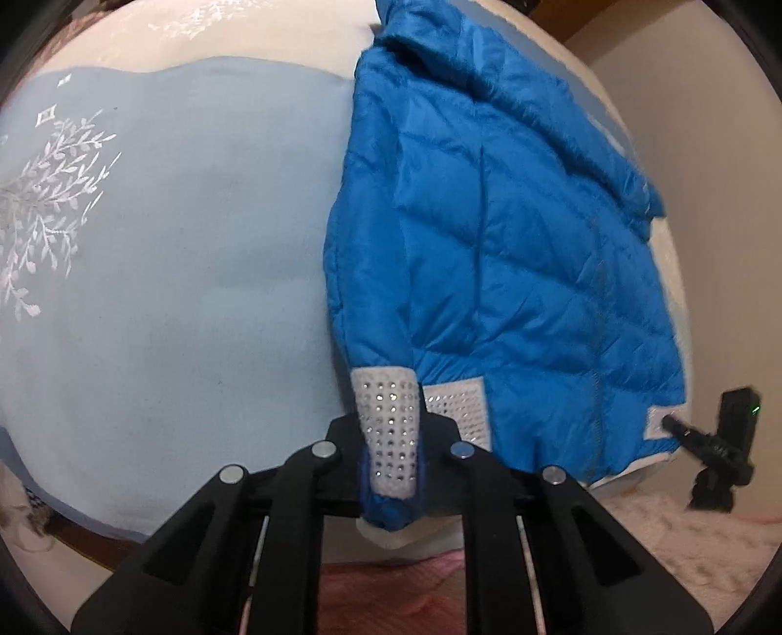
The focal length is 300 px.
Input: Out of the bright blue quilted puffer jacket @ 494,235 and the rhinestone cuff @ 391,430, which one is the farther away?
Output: The bright blue quilted puffer jacket
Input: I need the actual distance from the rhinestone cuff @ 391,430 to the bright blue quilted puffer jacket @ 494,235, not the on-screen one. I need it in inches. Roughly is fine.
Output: 5 inches
